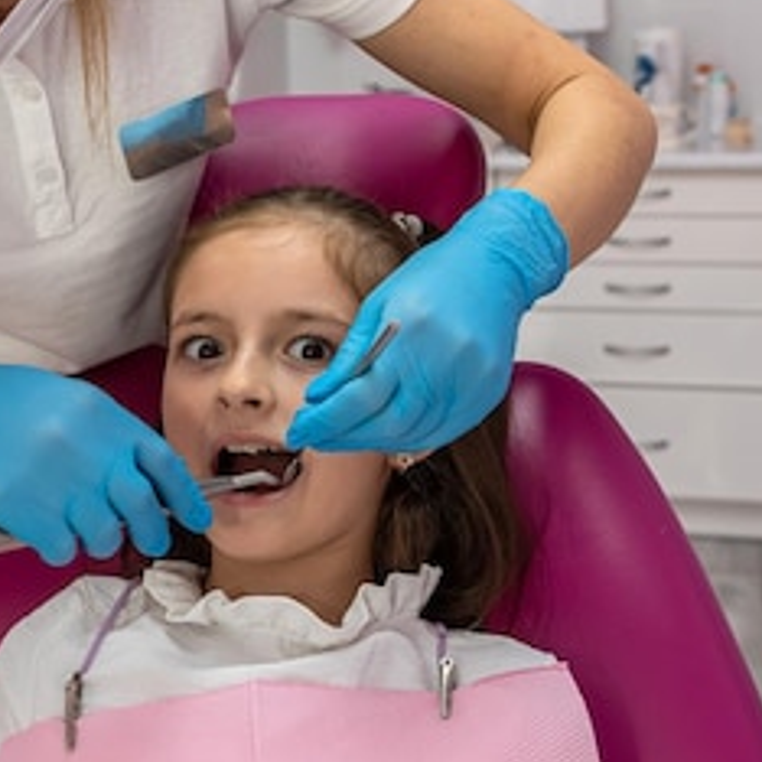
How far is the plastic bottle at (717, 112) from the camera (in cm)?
339.8
